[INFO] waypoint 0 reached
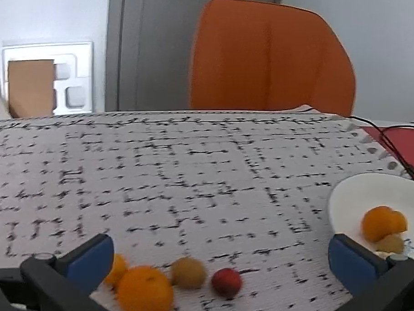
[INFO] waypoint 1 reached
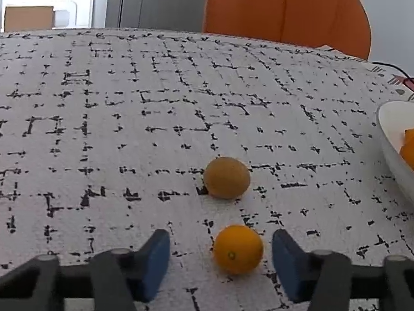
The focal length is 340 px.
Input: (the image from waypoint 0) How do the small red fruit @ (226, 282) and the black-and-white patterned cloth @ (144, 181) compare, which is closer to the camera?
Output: The small red fruit.
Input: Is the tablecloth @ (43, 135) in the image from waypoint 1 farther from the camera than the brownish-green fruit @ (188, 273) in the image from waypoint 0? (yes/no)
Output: No.
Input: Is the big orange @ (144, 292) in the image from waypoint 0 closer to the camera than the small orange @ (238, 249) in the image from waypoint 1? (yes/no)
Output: No.
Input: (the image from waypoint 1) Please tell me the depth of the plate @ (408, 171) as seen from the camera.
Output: 0.22m.
